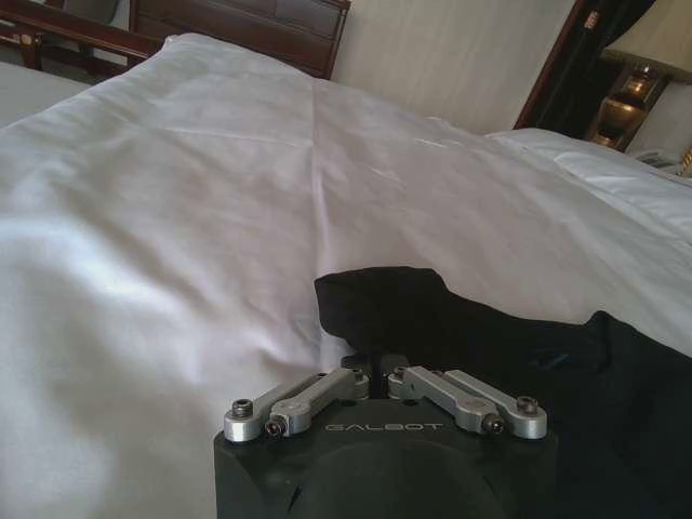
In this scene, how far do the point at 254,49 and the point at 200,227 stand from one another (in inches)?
99.73

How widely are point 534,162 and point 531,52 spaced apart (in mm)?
2476

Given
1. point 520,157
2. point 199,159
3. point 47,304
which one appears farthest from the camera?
point 520,157

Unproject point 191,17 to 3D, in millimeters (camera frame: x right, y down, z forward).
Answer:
(-868, -1376, 2342)

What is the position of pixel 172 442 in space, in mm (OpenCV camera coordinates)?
(-69, 70, 167)

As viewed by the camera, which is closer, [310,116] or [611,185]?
[310,116]

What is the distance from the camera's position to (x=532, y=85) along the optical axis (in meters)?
3.250

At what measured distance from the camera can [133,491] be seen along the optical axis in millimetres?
147

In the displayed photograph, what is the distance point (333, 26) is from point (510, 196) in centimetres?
223.0

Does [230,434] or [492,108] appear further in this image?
[492,108]

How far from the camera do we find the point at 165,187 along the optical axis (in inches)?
13.35

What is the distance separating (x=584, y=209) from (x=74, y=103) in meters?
0.738

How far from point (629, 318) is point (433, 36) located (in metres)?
3.090

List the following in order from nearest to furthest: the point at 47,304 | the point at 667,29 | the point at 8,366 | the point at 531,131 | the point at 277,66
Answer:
the point at 8,366, the point at 47,304, the point at 277,66, the point at 531,131, the point at 667,29

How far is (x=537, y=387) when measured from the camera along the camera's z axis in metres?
0.266

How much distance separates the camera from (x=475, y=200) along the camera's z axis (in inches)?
23.16

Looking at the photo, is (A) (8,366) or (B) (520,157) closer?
(A) (8,366)

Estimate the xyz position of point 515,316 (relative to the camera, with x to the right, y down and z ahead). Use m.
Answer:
(0.135, 0.041, 0.345)

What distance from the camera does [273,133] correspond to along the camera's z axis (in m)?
0.541

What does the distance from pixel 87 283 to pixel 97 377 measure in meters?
0.066

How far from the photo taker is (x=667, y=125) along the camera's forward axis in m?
2.099

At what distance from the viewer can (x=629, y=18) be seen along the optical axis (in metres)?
2.855

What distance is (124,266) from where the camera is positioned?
24.1 centimetres
